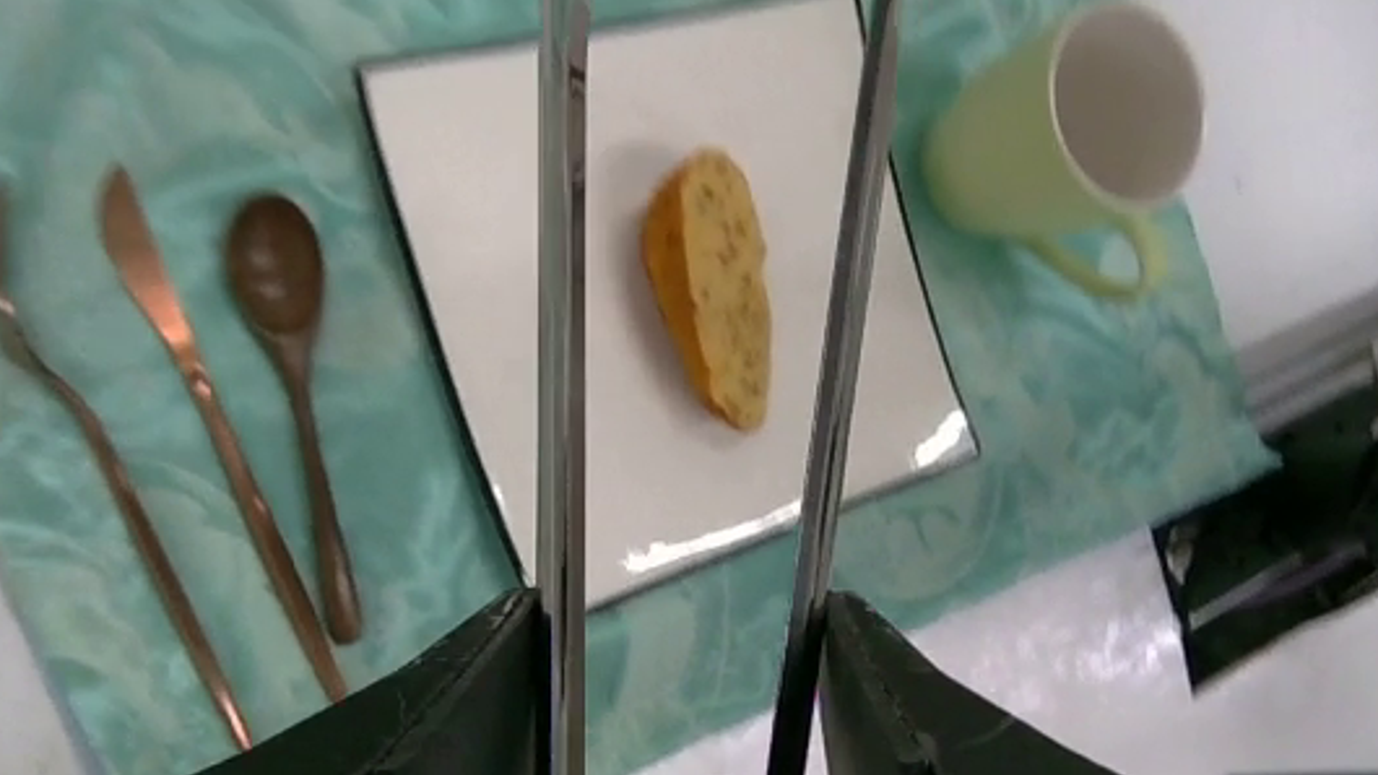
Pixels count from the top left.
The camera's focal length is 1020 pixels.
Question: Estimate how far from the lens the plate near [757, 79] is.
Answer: 421 millimetres

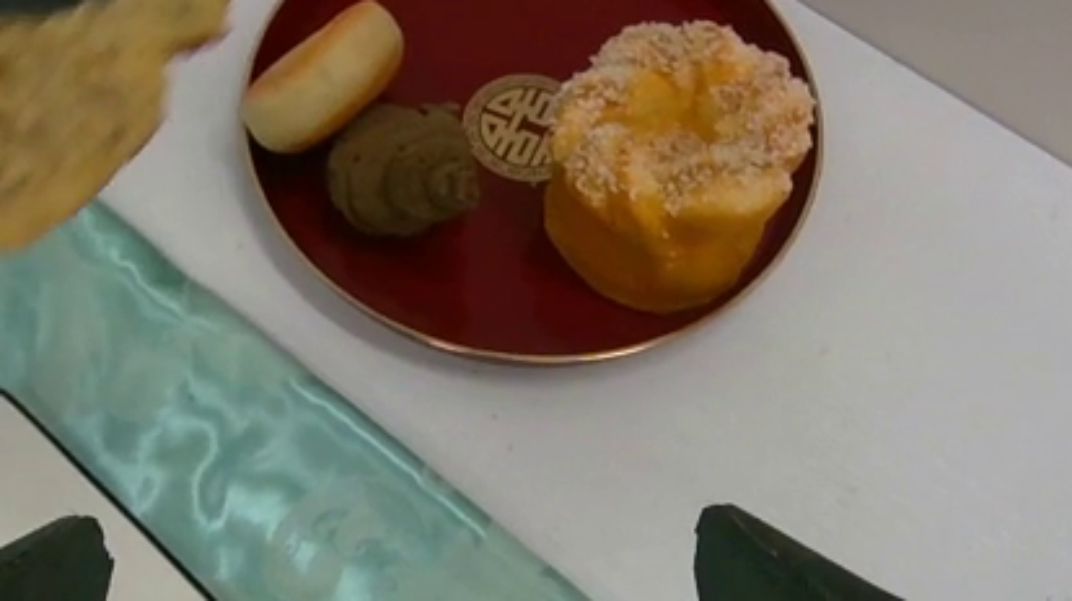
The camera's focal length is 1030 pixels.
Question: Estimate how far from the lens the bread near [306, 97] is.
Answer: 475 millimetres

